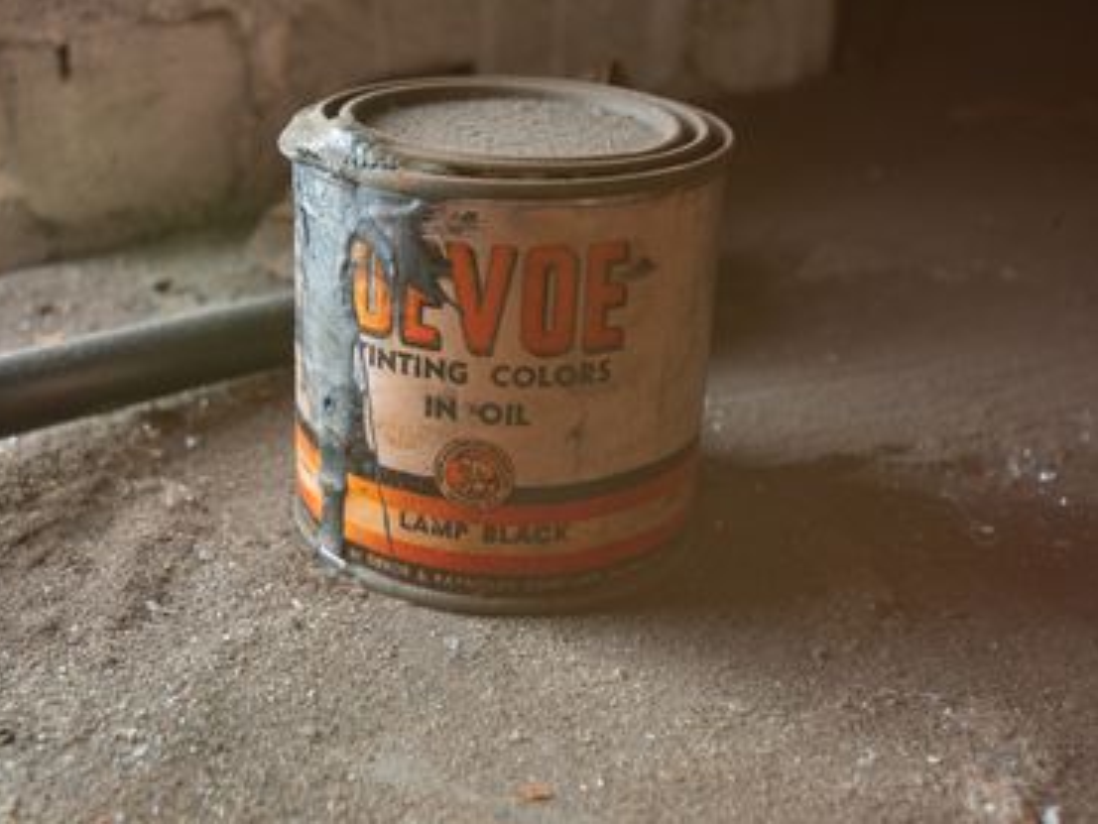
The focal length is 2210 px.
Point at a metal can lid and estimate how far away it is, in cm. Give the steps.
Position in the image: (507, 132)
Edges: (287, 132), (727, 138)
Apparent size = sqrt((727 - 287)**2 + (138 - 132)**2) = 440 px
Physical size ~ 8.8 cm
Distance from the camera = focal length * physical size / apparent size = 2210 * 8.8 / 440 = 44.2 cm
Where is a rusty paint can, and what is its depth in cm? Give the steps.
Position in the image: (501, 334)
Edges: (489, 608), (513, 78)
Apparent size = sqrt((513 - 489)**2 + (608 - 78)**2) = 531 px
Physical size ~ 10.4 cm
Distance from the camera = focal length * physical size / apparent size = 2210 * 10.4 / 531 = 43.3 cm
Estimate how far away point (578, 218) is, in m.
0.417
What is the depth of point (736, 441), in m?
0.518
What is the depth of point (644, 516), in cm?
44.6
